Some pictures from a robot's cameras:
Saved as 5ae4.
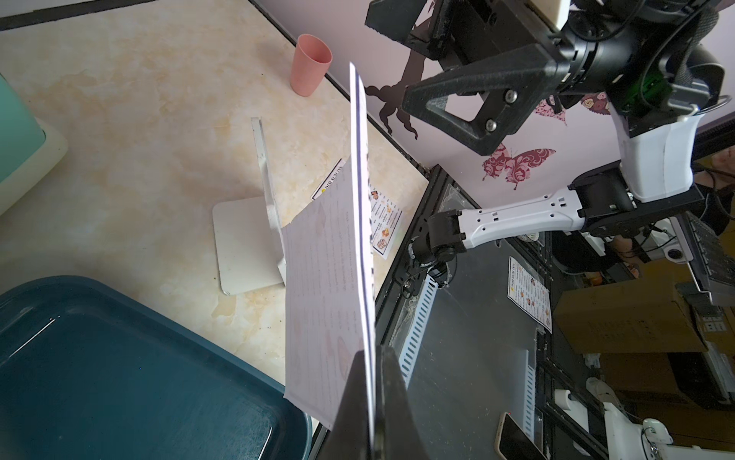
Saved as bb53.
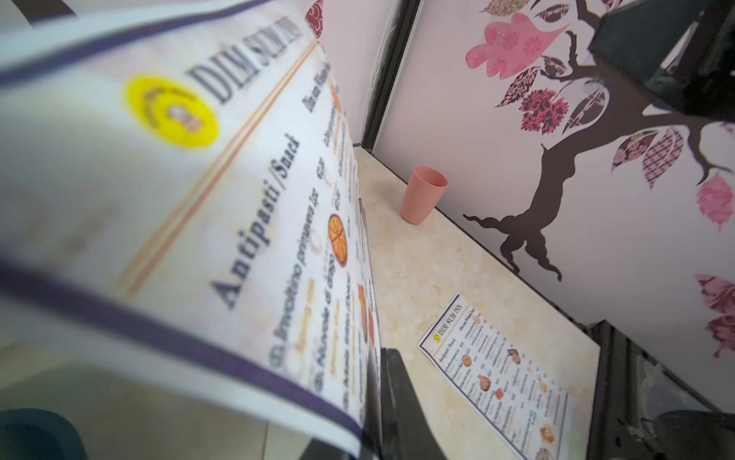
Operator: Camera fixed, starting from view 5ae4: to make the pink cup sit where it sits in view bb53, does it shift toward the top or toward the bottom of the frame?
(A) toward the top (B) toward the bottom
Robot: (B)
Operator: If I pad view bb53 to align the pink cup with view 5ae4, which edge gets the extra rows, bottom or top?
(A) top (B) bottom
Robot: (B)
